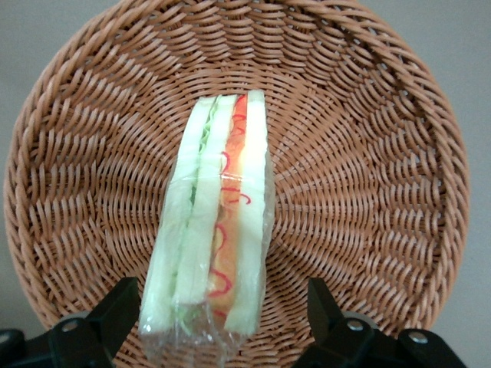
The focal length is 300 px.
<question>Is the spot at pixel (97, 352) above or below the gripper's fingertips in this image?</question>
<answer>The spot at pixel (97, 352) appears below the gripper's fingertips in the image.</answer>
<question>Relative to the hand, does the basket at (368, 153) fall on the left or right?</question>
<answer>Right, that's it.</answer>
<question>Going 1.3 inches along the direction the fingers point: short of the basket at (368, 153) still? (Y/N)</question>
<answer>Y</answer>
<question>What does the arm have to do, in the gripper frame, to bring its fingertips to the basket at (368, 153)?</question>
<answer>In the end effector's own frame, reaching the basket at (368, 153) takes a move of 10 centimetres right, 7 centimetres up and 7 centimetres forward.</answer>
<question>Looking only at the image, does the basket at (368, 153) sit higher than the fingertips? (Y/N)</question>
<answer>Y.</answer>
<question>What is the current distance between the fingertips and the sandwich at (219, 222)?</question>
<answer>The fingertips are 5 centimetres from the sandwich at (219, 222).</answer>
